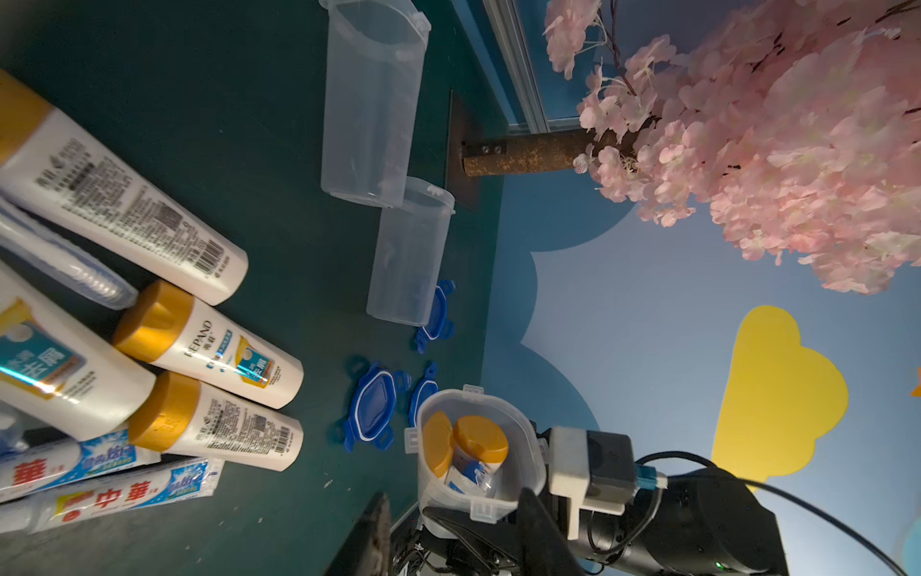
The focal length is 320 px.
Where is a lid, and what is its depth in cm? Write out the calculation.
Location: (481, 438)
Edges: (455, 426), (508, 450)
Apparent size = √((508 − 455)² + (450 − 426)²) = 58 px
True size ≈ 3.9 cm
Depth = focal length × true size / apparent size = 320 × 3.9 / 58 = 21.5 cm
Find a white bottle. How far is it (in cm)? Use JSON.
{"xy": [107, 214], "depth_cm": 15.1}
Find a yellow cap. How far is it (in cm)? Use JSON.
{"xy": [151, 325], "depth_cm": 17.2}
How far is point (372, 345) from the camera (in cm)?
39.0
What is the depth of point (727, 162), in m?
0.338
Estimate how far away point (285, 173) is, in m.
0.254
